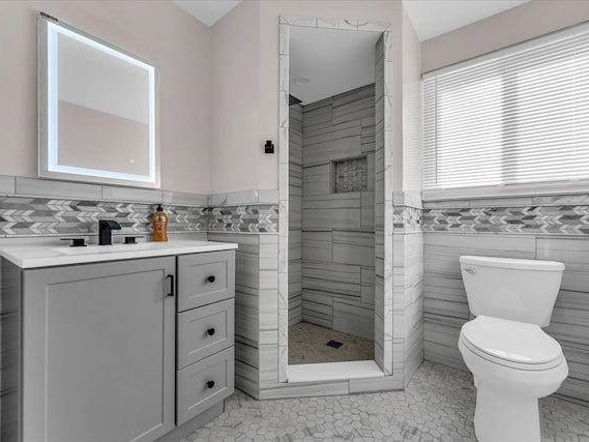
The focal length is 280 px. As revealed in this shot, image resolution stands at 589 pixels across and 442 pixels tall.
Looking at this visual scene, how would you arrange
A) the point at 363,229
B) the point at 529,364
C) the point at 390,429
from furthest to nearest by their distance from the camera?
the point at 363,229, the point at 390,429, the point at 529,364

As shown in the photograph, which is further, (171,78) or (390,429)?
(171,78)

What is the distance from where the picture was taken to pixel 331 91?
8.60 feet

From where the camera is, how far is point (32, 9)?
4.24ft

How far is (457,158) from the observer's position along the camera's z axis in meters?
2.09

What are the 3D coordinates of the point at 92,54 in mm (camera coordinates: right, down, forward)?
(-1056, -871, 1478)

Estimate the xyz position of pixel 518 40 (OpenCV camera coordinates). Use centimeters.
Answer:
(147, -118, 187)

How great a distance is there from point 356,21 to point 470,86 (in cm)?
96

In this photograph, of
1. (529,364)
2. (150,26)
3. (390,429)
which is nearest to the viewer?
(529,364)

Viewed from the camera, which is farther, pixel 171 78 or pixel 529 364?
pixel 171 78

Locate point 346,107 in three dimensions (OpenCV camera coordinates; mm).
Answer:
(481, -1060, 2645)

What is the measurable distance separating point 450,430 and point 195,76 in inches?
103

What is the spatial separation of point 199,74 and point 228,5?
1.53 ft

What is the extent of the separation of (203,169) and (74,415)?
4.85 feet

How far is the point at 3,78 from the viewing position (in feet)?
3.99

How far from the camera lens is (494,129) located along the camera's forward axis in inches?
76.9

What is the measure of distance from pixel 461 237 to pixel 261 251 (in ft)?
4.74

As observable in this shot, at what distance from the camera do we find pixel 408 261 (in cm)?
191

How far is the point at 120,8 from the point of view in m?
1.61

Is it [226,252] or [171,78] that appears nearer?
[226,252]

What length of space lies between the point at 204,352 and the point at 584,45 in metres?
2.77

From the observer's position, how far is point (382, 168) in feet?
6.11

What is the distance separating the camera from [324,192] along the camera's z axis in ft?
9.18
